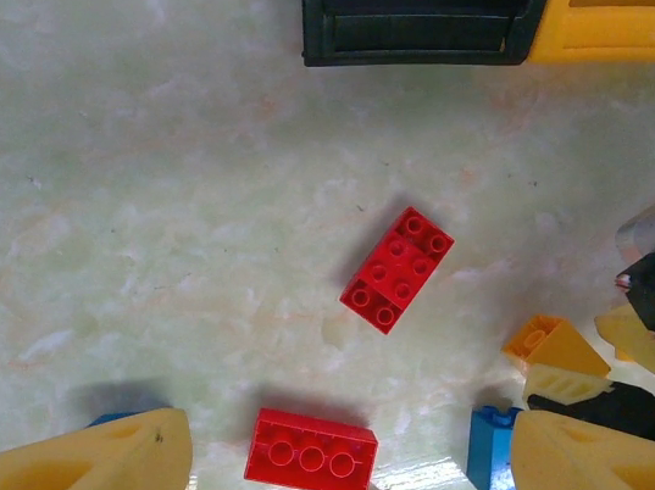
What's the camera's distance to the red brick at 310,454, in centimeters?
24.6 cm

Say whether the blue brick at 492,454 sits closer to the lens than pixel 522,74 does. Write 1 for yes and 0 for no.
1

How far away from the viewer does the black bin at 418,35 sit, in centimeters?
24.4 cm

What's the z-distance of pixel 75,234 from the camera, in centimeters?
26.4 cm

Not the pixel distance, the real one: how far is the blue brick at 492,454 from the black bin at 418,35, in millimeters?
219 mm

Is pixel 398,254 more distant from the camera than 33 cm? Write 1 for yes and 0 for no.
0

